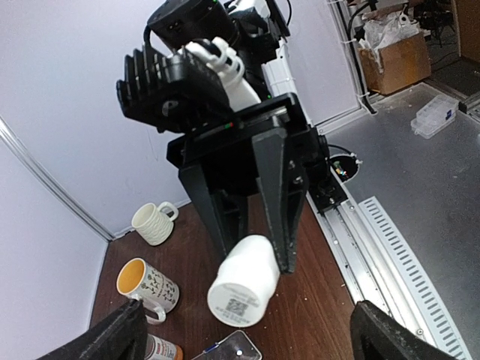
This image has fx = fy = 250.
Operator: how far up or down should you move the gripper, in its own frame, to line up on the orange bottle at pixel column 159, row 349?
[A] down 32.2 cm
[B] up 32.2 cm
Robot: [A] down 32.2 cm
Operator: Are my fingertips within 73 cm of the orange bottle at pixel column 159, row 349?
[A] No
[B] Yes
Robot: [B] Yes
